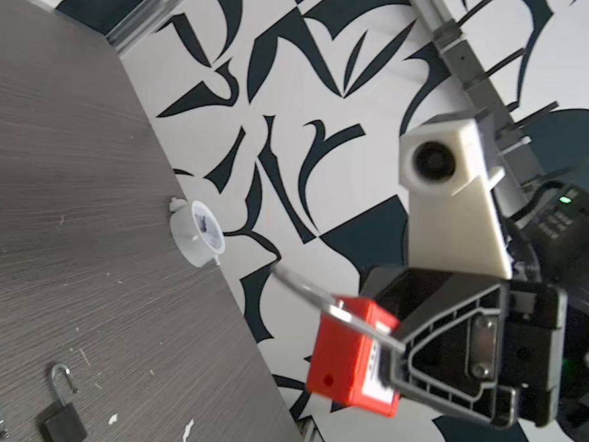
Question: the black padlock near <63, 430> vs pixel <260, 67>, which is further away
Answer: Pixel <260, 67>

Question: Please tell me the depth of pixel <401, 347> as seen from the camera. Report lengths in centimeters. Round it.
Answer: 19 centimeters

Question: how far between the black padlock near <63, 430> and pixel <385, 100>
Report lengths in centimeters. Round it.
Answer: 63 centimeters

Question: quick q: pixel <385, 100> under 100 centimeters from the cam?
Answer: Yes

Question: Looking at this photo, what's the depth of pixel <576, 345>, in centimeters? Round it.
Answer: 32 centimeters

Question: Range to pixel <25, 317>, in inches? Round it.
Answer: 13 inches

